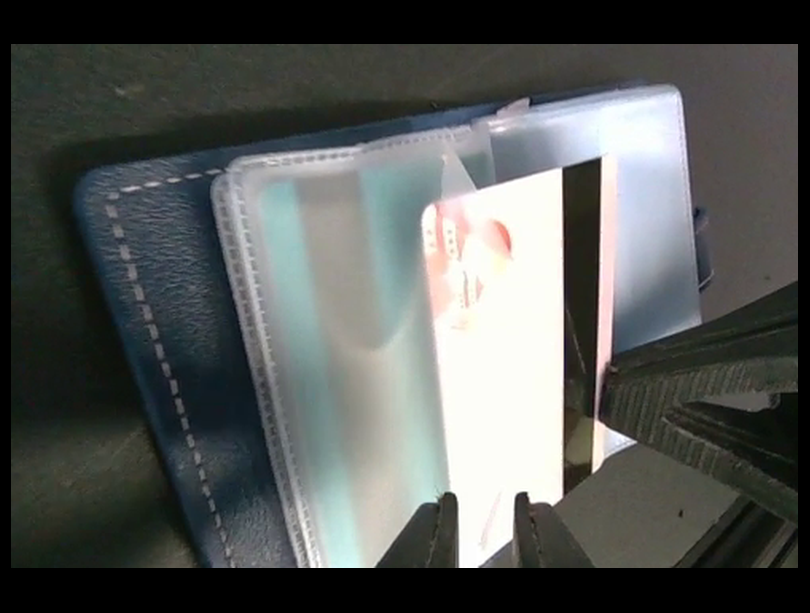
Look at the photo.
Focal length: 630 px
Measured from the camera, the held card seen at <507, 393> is 5.3 inches away.
